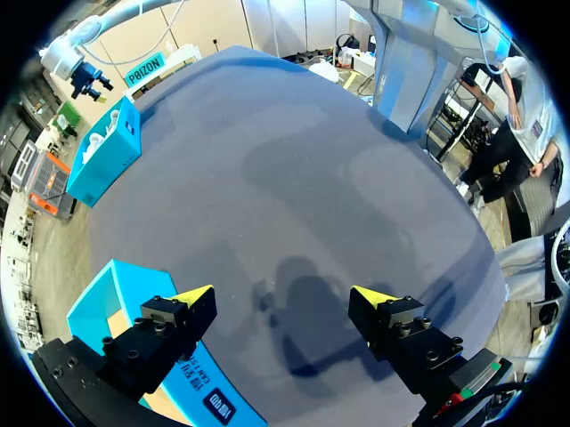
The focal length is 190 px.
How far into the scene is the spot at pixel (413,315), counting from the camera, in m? 0.062 m
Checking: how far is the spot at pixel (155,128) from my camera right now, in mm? 496 mm
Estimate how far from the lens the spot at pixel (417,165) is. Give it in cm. 34.3 cm
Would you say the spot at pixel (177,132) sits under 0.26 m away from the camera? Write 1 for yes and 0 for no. 0
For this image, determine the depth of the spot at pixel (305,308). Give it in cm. 27.2 cm
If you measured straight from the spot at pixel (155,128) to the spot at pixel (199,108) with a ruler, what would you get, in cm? 18.6 cm
